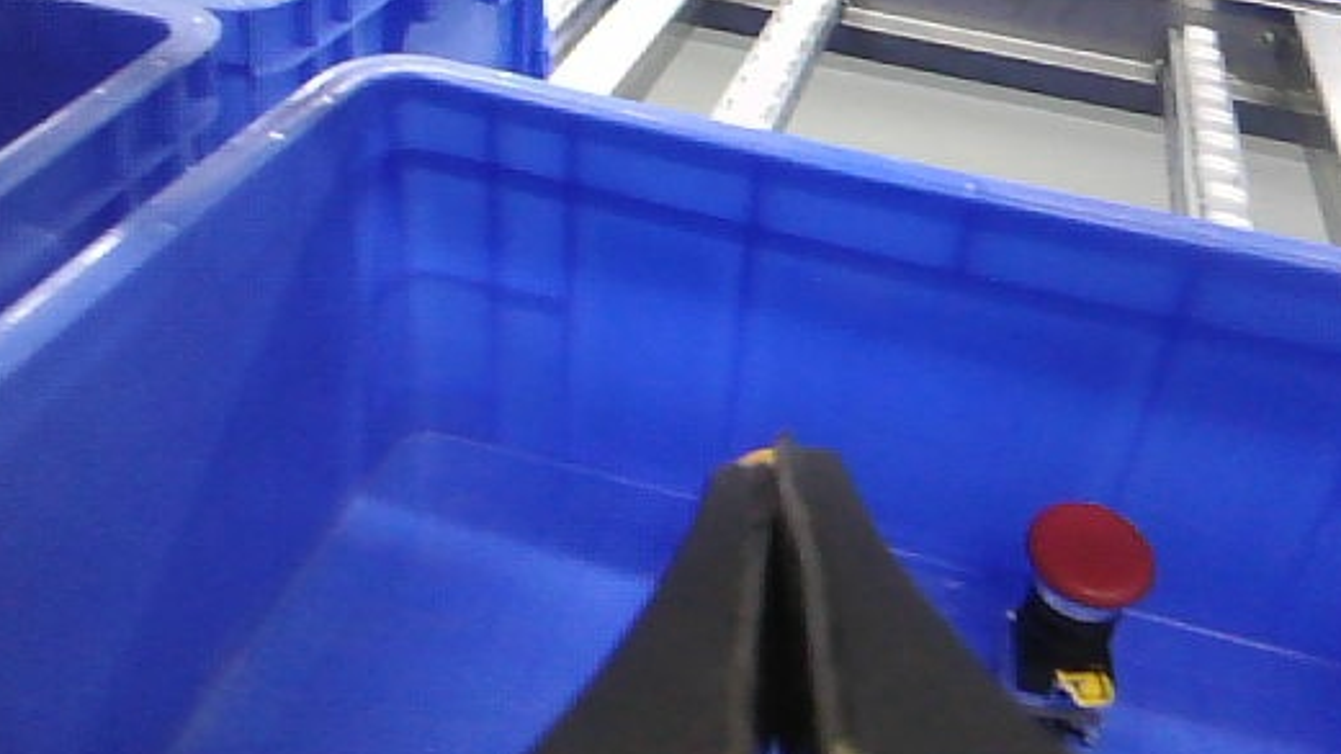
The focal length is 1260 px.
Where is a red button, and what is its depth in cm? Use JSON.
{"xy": [1087, 559], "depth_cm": 37.1}
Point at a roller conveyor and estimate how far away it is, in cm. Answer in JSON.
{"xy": [786, 34], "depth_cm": 84.6}
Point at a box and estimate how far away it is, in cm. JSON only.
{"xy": [582, 122], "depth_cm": 40.2}
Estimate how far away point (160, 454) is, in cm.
33.8
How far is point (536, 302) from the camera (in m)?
0.444
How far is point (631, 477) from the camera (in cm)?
47.5
